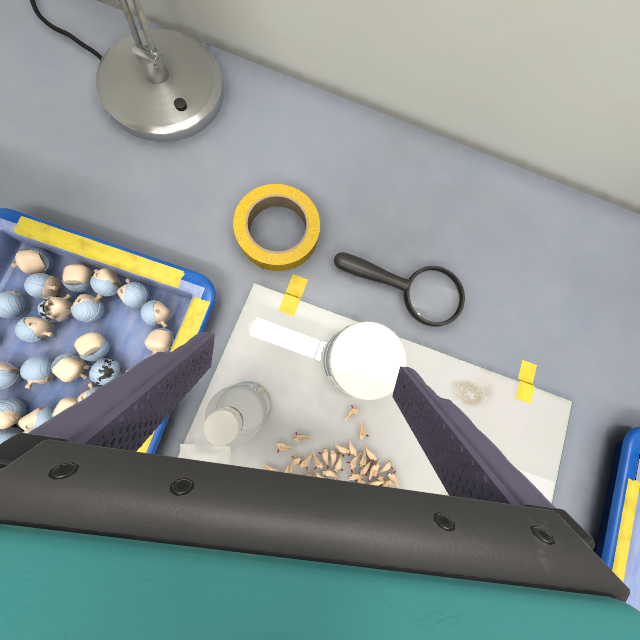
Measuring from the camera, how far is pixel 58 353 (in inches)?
14.07

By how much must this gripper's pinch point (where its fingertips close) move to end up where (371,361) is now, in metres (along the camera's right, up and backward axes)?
(0.066, -0.013, -0.118)

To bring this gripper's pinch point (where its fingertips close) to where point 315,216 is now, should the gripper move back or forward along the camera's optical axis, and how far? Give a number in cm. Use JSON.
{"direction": "forward", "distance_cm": 18.3}

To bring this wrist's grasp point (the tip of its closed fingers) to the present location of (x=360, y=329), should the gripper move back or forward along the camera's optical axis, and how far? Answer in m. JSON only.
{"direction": "forward", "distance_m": 0.123}

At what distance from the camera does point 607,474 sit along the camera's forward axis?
39.6 cm

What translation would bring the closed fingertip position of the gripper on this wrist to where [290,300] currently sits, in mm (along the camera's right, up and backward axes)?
(-30, 58, -185)

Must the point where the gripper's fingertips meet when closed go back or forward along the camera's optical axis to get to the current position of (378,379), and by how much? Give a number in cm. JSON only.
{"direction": "forward", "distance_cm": 11.6}

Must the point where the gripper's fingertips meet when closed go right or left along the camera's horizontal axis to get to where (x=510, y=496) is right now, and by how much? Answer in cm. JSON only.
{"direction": "right", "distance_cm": 7.2}

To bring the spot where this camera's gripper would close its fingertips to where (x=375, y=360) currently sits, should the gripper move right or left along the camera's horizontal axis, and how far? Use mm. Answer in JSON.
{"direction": "right", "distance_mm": 71}

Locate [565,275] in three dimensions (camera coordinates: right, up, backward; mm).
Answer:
(363, 66, -435)

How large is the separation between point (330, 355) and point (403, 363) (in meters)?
0.08

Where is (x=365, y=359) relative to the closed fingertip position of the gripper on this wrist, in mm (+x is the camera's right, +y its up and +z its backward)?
(59, -11, -118)

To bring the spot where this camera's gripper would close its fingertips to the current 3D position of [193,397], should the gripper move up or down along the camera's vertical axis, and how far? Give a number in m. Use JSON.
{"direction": "down", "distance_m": 0.064}

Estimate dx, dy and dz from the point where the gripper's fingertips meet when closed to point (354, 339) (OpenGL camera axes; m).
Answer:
(0.048, 0.011, -0.120)

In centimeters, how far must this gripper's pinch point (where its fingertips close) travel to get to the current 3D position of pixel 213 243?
27.1

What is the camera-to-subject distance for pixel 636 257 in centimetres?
45.0

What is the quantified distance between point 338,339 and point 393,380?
0.07 metres

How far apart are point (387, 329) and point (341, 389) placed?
86 mm

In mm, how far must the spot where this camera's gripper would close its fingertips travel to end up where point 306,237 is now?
227

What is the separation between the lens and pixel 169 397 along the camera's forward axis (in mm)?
139
